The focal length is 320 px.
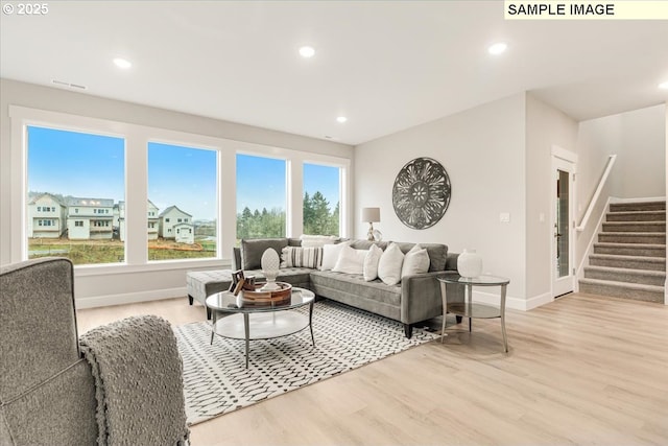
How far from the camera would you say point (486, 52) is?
3.02 metres

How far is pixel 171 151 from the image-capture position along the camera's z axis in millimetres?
4816

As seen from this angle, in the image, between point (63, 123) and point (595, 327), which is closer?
point (595, 327)

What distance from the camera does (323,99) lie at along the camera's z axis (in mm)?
4227

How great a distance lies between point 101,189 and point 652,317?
6894 mm

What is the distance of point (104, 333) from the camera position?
98 centimetres

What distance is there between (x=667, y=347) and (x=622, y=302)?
6.15 ft

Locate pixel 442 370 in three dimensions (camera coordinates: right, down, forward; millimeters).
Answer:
(791, 1078, 2359)

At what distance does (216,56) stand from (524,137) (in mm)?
3596

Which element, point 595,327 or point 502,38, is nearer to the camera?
point 502,38

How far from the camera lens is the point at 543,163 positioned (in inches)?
167

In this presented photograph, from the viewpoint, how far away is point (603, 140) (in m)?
6.06

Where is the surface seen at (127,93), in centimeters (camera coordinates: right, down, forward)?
(-257, -161, 401)

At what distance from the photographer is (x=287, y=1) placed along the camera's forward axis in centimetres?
233

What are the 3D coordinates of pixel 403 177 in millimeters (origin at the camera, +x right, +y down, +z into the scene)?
(1195, -791, 5547)

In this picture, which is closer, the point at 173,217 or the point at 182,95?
the point at 182,95

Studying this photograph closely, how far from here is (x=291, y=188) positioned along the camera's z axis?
5906 mm

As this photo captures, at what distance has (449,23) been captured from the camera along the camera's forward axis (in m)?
2.58

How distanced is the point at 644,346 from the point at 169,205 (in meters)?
5.66

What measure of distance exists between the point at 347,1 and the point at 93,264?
4305 mm

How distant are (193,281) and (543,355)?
3.62m

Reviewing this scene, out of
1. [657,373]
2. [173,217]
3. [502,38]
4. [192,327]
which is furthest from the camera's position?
[173,217]

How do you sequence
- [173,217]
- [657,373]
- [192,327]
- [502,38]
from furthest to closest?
[173,217] > [192,327] > [502,38] > [657,373]
